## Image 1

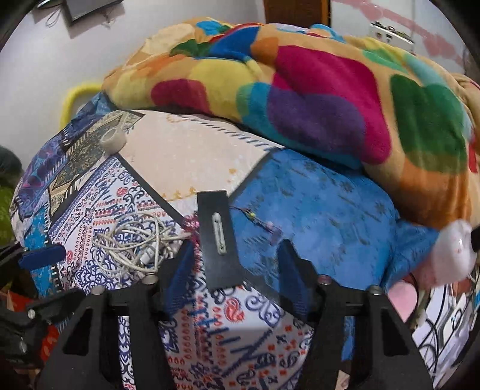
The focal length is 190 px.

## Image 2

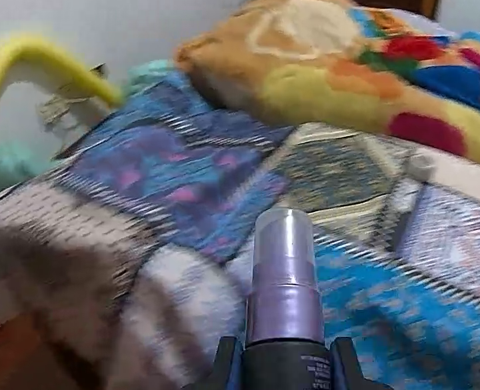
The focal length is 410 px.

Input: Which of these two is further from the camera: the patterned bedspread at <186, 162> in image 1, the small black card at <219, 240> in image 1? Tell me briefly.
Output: The patterned bedspread is the farther one.
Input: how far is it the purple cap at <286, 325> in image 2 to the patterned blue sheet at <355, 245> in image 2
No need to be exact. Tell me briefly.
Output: About 346 millimeters, straight-line.
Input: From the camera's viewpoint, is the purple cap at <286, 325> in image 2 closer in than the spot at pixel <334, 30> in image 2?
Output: Yes.
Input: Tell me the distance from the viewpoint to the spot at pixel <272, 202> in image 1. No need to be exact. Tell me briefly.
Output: Roughly 141 millimeters.
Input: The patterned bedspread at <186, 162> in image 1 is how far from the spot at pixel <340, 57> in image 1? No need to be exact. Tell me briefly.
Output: They're about 235 millimeters apart.
